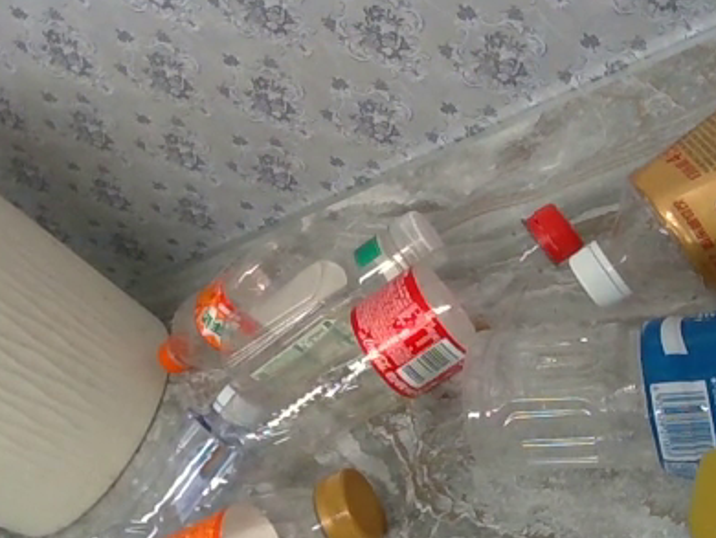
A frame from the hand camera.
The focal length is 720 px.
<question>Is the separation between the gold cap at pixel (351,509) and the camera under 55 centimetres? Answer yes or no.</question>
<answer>Yes</answer>
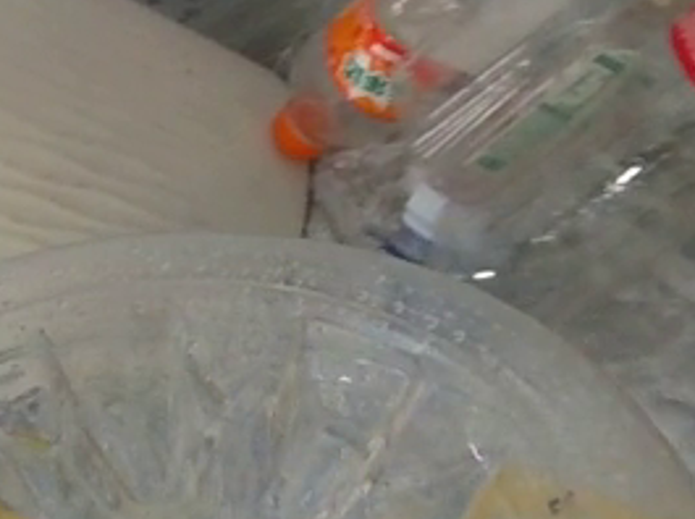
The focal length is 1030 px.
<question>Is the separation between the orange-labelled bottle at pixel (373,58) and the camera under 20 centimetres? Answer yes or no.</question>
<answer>No</answer>
